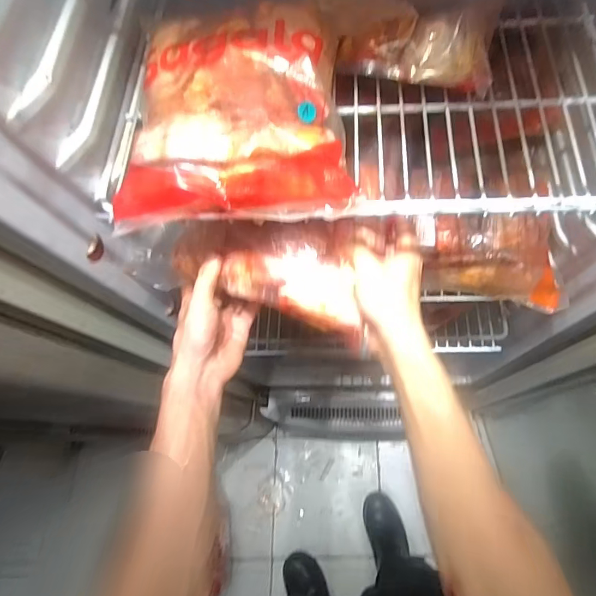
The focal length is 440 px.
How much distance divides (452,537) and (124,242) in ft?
1.213

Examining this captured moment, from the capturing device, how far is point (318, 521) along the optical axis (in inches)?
51.07

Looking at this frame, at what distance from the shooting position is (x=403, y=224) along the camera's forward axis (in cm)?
38.5

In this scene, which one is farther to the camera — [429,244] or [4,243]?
[429,244]

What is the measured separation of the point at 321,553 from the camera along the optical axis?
4.146ft

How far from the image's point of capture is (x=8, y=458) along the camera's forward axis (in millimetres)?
1477

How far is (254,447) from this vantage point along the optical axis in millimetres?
1383

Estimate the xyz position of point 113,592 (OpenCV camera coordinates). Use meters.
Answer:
(-0.119, 0.191, 0.329)

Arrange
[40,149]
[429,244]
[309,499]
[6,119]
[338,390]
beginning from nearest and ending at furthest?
1. [6,119]
2. [40,149]
3. [429,244]
4. [338,390]
5. [309,499]

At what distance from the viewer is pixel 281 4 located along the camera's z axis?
322 mm

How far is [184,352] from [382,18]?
0.318m

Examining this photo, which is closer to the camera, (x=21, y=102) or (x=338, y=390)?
(x=21, y=102)

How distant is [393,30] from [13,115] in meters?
0.274

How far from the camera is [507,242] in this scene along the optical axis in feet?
1.468

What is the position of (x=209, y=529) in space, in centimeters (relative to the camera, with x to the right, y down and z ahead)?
(-6.5, 17.4, 36.9)

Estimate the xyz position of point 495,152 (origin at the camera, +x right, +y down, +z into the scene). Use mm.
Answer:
(244, -179, 498)

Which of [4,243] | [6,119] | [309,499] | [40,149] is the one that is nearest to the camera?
[6,119]

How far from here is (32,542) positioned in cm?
157.1

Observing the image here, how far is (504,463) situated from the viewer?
4.711 ft

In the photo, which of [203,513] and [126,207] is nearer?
[126,207]

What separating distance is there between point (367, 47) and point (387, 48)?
17 mm

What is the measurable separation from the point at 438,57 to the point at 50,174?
0.993 ft

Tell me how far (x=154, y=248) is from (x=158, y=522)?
0.236m
